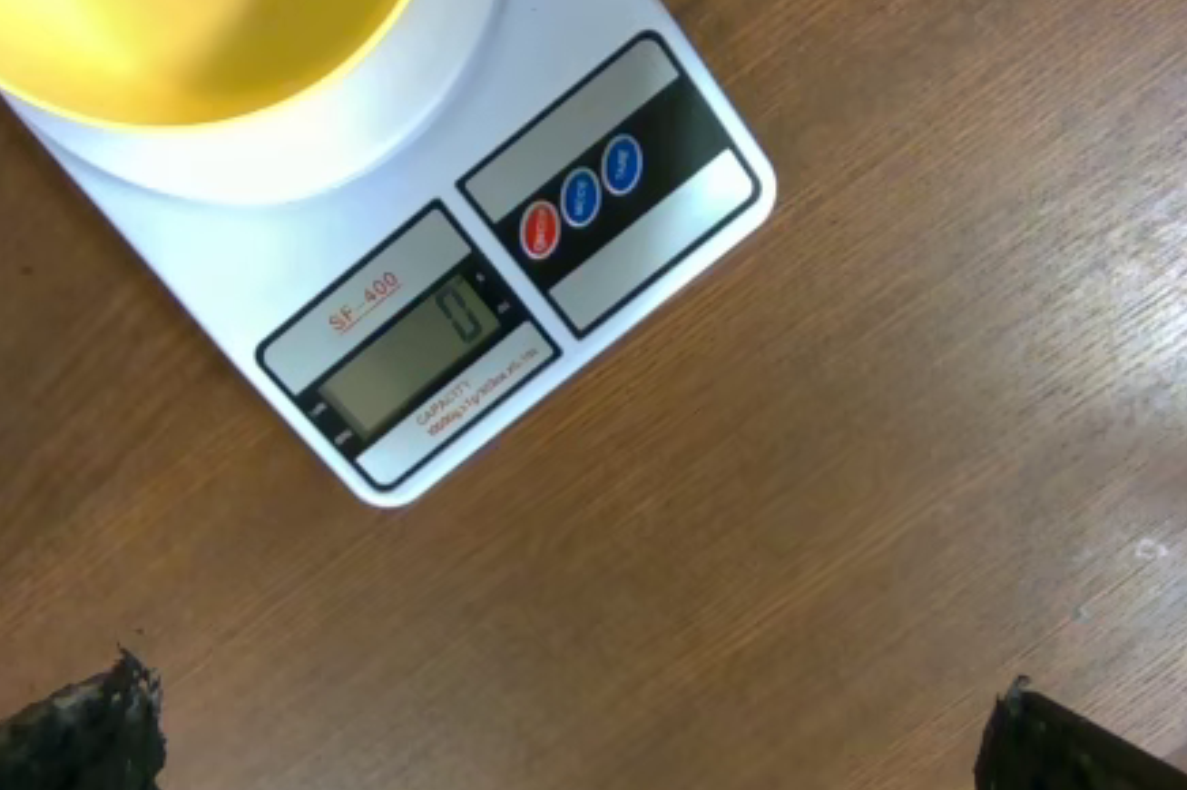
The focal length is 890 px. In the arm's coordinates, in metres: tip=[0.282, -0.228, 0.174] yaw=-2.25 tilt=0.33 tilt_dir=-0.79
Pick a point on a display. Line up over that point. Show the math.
Display: pixel (447, 322)
Spot straight below the gripper: (559, 450)
Gap right in the image ≈ -0.032 m
Gap up in the image ≈ 0.040 m
Image right, in the arm's axes = (cos(yaw), sin(yaw)) = (cos(-2.25), sin(-2.25)) = (-0.628, -0.778)
Image up, in the arm's axes = (-sin(yaw), cos(yaw)) = (0.778, -0.628)
Move = gap right * image right + gap up * image up = -0.032 * (-0.628, -0.778) + 0.040 * (0.778, -0.628) = (0.051, 0.000) m
Goal = tip + move = (0.282, -0.228) + (0.051, 0.000) = (0.333, -0.228) m
Distance to move = sqrt(0.051^2 + 0.000^2) = 0.051 m
Lined up before the move (within 0.02 m)? 0.051 >= 0.02, so no
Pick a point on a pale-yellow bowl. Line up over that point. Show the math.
Pale-yellow bowl: pixel (142, 25)
Spot straight below the gripper: (559, 450)
Gap right in the image ≈ -0.102 m
Gap up in the image ≈ 0.110 m
Image right, in the arm's axes = (cos(yaw), sin(yaw)) = (cos(-2.25), sin(-2.25)) = (-0.628, -0.778)
Image up, in the arm's axes = (-sin(yaw), cos(yaw)) = (0.778, -0.628)
Move = gap right * image right + gap up * image up = -0.102 * (-0.628, -0.778) + 0.110 * (0.778, -0.628) = (0.150, 0.010) m
Goal = tip + move = (0.282, -0.228) + (0.150, 0.010) = (0.432, -0.218) m
Distance to move = sqrt(0.150^2 + 0.010^2) = 0.150 m
Lined up before the move (within 0.02 m)? 0.150 >= 0.02, so no
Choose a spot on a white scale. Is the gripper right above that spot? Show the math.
White scale: pixel (409, 268)
Spot straight below the gripper: (559, 450)
Gap right in the image ≈ -0.043 m
Gap up in the image ≈ 0.054 m
Image right, in the arm's axes = (cos(yaw), sin(yaw)) = (cos(-2.25), sin(-2.25)) = (-0.628, -0.778)
Image up, in the arm's axes = (-sin(yaw), cos(yaw)) = (0.778, -0.628)
Move = gap right * image right + gap up * image up = -0.043 * (-0.628, -0.778) + 0.054 * (0.778, -0.628) = (0.069, 0.000) m
Goal = tip + move = (0.282, -0.228) + (0.069, 0.000) = (0.351, -0.228) m
Distance to move = sqrt(0.069^2 + 0.000^2) = 0.069 m
Lined up (within 0.02 m)? 0.069 >= 0.02, so no
